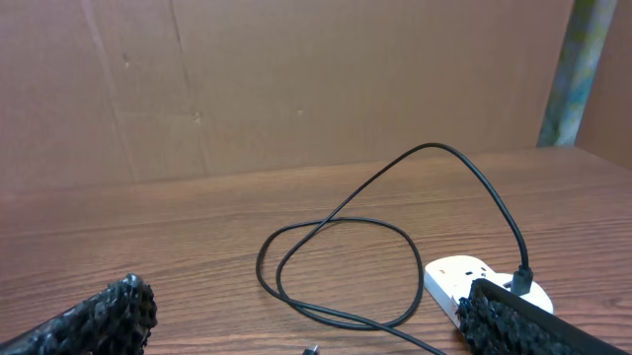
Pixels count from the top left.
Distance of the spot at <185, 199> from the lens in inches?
Around 21.8 inches
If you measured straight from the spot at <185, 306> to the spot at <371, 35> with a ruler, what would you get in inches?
Around 19.6 inches
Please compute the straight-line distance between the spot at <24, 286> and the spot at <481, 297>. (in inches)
Around 19.9 inches
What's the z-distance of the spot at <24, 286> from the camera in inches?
Around 15.2 inches
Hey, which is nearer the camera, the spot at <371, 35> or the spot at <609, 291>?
The spot at <609, 291>
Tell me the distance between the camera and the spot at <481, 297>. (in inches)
Around 3.5 inches
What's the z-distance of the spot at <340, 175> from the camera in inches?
Around 23.5 inches
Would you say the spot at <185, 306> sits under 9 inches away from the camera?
No
